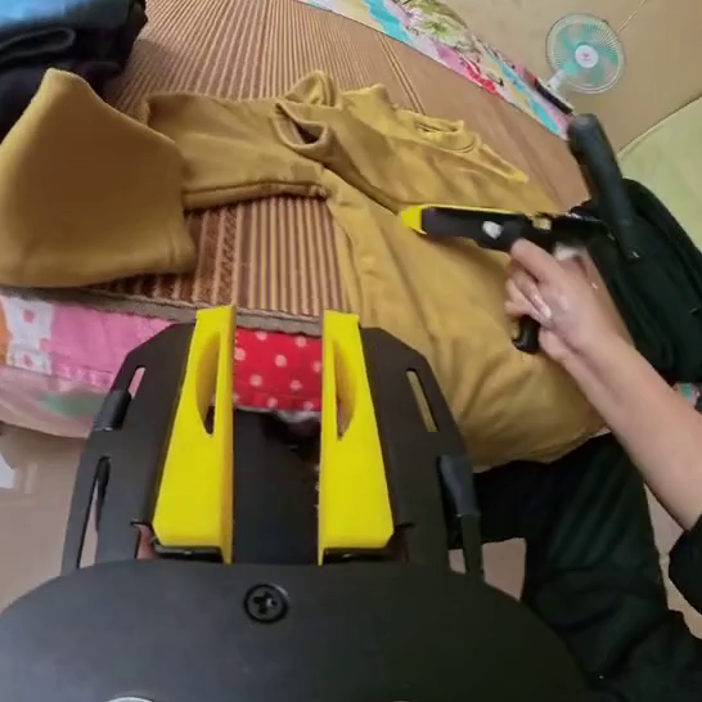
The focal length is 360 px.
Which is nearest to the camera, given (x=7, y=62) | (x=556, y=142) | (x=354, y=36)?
(x=7, y=62)

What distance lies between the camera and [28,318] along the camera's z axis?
20.4 centimetres

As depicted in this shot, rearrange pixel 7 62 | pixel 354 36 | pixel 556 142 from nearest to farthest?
pixel 7 62 → pixel 354 36 → pixel 556 142

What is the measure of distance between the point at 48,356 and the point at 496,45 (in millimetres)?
2241

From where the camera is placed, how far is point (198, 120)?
329mm

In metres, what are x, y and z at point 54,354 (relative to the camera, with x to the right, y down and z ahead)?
(-0.225, 0.006, 0.217)

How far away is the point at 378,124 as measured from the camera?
50.0 cm

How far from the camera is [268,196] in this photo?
351mm

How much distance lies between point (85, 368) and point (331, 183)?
31.0 cm

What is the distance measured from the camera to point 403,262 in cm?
36.8

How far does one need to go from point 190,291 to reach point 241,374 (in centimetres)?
8.0

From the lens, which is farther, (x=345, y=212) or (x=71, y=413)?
(x=345, y=212)

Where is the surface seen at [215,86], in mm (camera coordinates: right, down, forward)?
(-175, -368, 396)

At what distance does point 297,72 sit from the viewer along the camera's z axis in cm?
49.3

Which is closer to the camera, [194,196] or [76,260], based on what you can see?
[76,260]

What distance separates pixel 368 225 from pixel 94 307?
27.6 centimetres

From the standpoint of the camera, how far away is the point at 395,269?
35.5 cm

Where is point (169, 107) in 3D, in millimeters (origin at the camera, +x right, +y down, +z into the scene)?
(-193, -272, 310)

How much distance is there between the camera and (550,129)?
1142 mm

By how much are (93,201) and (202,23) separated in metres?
0.567

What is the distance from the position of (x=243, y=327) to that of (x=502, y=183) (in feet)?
1.827

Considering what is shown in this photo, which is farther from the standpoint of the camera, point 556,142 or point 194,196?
point 556,142

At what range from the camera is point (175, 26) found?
42.7cm
